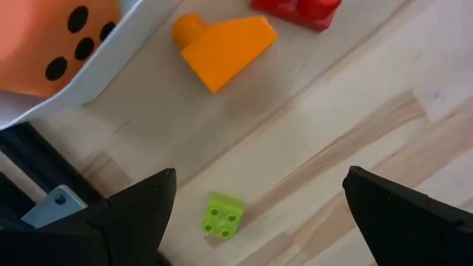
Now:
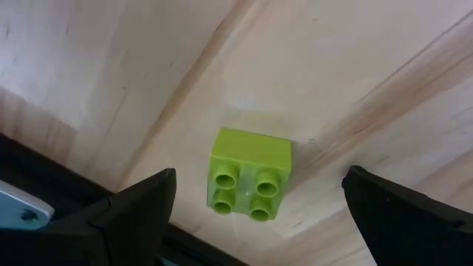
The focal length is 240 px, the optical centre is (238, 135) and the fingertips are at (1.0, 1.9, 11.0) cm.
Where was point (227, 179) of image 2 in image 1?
[215, 212]
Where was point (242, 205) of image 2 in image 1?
[218, 227]
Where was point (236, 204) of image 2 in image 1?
[215, 226]
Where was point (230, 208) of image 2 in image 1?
[212, 228]
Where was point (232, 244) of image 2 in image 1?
out of view
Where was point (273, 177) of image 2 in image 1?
[235, 212]
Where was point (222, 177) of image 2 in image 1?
[213, 210]
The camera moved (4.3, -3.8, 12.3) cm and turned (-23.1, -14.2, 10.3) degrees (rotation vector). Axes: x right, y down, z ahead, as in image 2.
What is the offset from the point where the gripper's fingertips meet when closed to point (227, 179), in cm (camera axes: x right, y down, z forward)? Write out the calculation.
In image 1: (215, 212)
Lens distortion: small
With the camera's turn undone = (215, 212) rotated by (23.1, 14.2, -10.3) degrees = (280, 110)
Parallax in y = 110 - 179 = -69 px
Pixels from centre = 110 - 135 = -25 px
Depth = (focal length * move down - pixels from centre * move ahead) / parallax = (240 * (-3.8) - (-25) * 12.3) / (-69) = (-912 - (-307.5)) / (-69) = -604.5 / (-69) = 8.8 cm
Right of the camera = (x - centre x) * depth / focal length = (227 - 238) * 8.8 / 240 = -0.4 cm
Down from the camera = (y - centre y) * depth / focal length = (179 - 135) * 8.8 / 240 = 1.6 cm
From the fingertips = (right, down, depth) - fingertips = (-0.4, 1.6, 8.8) - (1.0, 1.9, 11.0) = (-1.4, -0.3, -2.2) cm
Between the fingers? maybe
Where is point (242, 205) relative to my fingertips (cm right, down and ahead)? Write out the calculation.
In image 1: (218, 227)
Lens distortion: small
With the camera's turn undone = (218, 227) rotated by (23.1, 14.2, -10.3) degrees = (285, 123)
Parallax in y = 123 - 205 = -82 px
Pixels from centre = 123 - 135 = -12 px
Depth = (focal length * move down - pixels from centre * move ahead) / parallax = (240 * (-3.8) - (-12) * 12.3) / (-82) = (-912 - (-147.6)) / (-82) = -764.4 / (-82) = 9.3 cm
Right of the camera = (x - centre x) * depth / focal length = (242 - 238) * 9.3 / 240 = 0.2 cm
Down from the camera = (y - centre y) * depth / focal length = (205 - 135) * 9.3 / 240 = 2.7 cm
From the fingertips = (right, down, depth) - fingertips = (0.2, 2.7, 9.3) - (1.0, 1.9, 11.0) = (-0.8, 0.8, -1.7) cm
Between the fingers? yes
